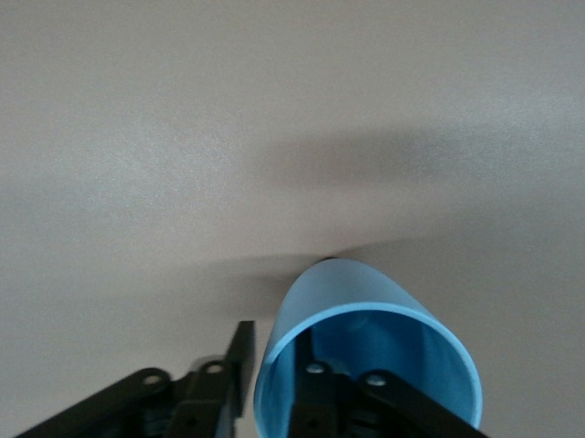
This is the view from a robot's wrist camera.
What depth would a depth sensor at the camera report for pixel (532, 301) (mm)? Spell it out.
two hundred twenty millimetres
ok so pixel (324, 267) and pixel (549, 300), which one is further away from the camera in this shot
pixel (549, 300)
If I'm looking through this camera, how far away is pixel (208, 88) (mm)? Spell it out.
one hundred ninety-eight millimetres
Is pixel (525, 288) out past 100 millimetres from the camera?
yes
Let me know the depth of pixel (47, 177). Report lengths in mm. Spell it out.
two hundred four millimetres
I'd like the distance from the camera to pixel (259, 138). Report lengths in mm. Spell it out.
two hundred three millimetres
